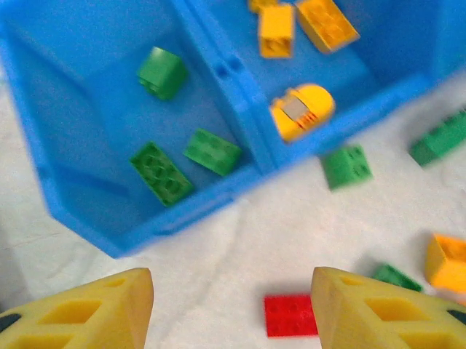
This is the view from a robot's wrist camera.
The physical width of the curved green brick seen at (345,166) comes out to 0.04 meters.
